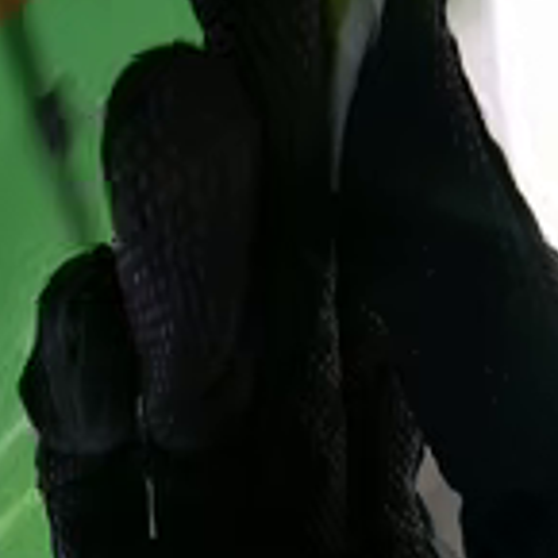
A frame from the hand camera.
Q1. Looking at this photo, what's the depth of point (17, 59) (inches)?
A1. 14 in

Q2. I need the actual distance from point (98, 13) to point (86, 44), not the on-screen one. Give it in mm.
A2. 55 mm

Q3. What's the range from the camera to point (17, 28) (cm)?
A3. 34 cm

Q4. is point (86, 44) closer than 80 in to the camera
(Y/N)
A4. Y

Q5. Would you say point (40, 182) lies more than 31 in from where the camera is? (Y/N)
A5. Y

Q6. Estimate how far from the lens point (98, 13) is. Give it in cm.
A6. 109 cm

